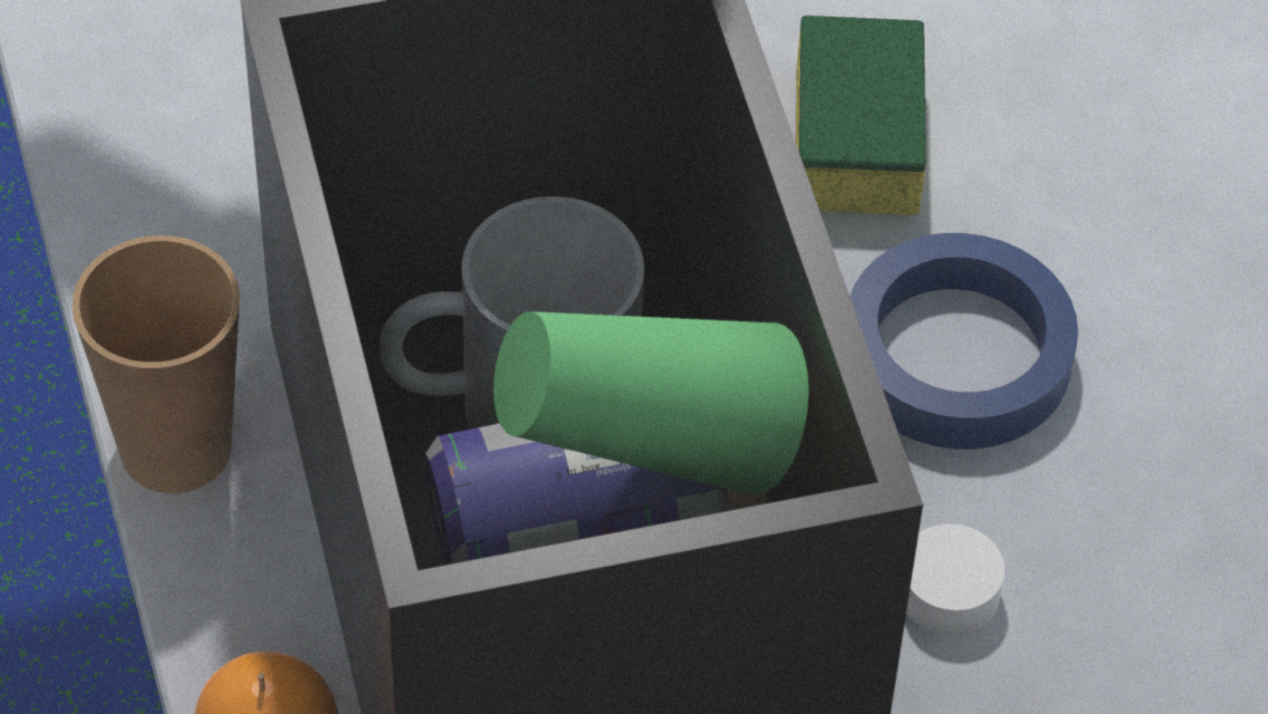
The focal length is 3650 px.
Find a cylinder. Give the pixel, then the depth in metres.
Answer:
(955, 580), 1.560 metres

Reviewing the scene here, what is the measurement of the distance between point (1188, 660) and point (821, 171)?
288mm

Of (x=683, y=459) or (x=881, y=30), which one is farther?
(x=881, y=30)

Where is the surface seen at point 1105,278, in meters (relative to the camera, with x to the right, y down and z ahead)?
(0.218, -0.036, 1.686)

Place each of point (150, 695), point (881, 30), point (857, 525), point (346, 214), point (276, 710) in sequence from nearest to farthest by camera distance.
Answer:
point (857, 525) < point (276, 710) < point (346, 214) < point (881, 30) < point (150, 695)

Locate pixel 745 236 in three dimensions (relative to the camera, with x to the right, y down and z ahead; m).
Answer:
(0.046, -0.050, 1.505)

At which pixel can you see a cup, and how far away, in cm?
(158,323), 158.7 cm

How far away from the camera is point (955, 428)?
1.613m

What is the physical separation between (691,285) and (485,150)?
5.07 inches

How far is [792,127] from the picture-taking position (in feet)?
5.694

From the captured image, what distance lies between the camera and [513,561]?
52.04 inches

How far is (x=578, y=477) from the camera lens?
4.753 ft

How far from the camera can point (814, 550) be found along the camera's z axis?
134.8 cm

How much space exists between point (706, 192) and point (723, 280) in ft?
0.127

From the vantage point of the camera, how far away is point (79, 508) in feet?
7.605

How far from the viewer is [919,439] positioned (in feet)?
5.337

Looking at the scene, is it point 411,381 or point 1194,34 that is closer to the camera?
point 411,381

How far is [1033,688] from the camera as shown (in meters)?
1.553

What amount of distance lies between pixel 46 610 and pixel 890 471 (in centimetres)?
103.8
